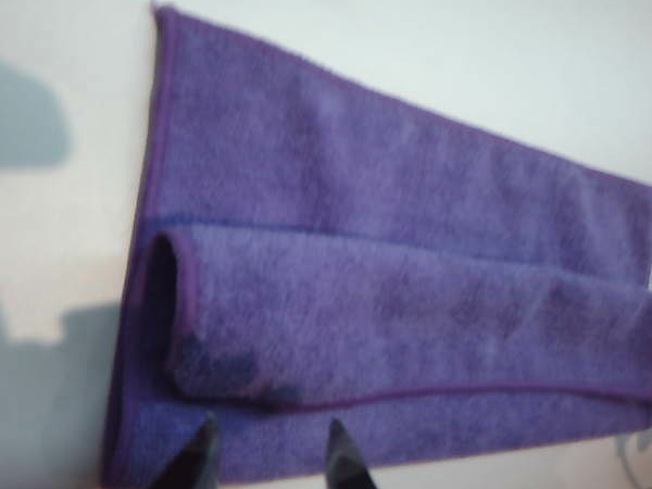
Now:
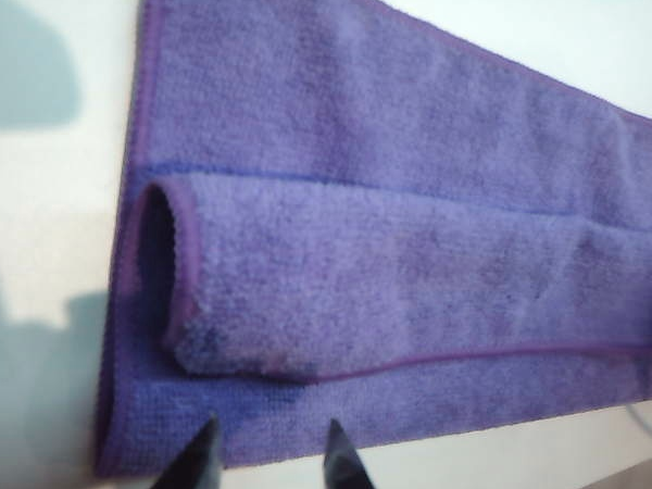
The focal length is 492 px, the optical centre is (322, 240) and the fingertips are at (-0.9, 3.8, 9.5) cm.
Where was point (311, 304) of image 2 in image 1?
[294, 336]
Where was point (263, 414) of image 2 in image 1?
[254, 436]
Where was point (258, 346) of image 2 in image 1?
[246, 371]
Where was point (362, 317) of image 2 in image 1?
[342, 350]
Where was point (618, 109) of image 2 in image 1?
[579, 166]
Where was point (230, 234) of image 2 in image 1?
[224, 274]
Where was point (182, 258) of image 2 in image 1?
[182, 293]
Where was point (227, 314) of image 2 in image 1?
[219, 342]
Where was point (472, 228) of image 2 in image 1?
[442, 274]
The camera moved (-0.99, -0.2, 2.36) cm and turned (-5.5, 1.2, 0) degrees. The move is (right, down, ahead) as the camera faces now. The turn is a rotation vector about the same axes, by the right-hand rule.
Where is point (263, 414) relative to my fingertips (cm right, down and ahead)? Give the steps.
Match in image 1: (254, 436)
Lens distortion: small
With the camera's turn undone = (254, 436) rotated by (5.5, -1.2, 0) degrees = (246, 384)
Disparity in y = 384 − 414 = -30 px
Pixels from centre = 384 − 240 = 144 px
Depth = (focal length × move down − pixels from centre × move ahead) ÷ disparity = (492 × (-0.2) − 144 × 2.36) ÷ (-30) = (-98.4 − 339.84) ÷ (-30) = -438.24 ÷ (-30) = 14.6 cm
Right of the camera = (x − centre x) × depth ÷ focal length = (263 − 322) × 14.6 ÷ 492 = -1.8 cm
Down from the camera = (y − centre y) × depth ÷ focal length = (414 − 240) × 14.6 ÷ 492 = 5.2 cm
Offset = (right, down, depth) − fingertips = (-1.8, 5.2, 14.6) − (-0.9, 3.8, 9.5) = (-0.9, 1.4, 5.1) cm
Between the fingers? no
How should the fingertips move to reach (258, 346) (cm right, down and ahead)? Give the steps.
Match in image 1: (246, 371)
Lens distortion: small
With the camera's turn undone = (246, 371) rotated by (5.5, -1.2, 0) degrees = (237, 322)
Disparity in y = 322 − 346 = -24 px
Pixels from centre = 322 − 240 = 82 px
Depth = (focal length × move down − pixels from centre × move ahead) ÷ disparity = (492 × (-0.2) − 82 × 2.36) ÷ (-24) = (-98.4 − 193.52) ÷ (-24) = -291.92 ÷ (-24) = 12.2 cm
Right of the camera = (x − centre x) × depth ÷ focal length = (258 − 322) × 12.2 ÷ 492 = -1.6 cm
Down from the camera = (y − centre y) × depth ÷ focal length = (346 − 240) × 12.2 ÷ 492 = 2.6 cm
Offset = (right, down, depth) − fingertips = (-1.6, 2.6, 12.2) − (-0.9, 3.8, 9.5) = (-0.7, -1.2, 2.7) cm
Between the fingers? no
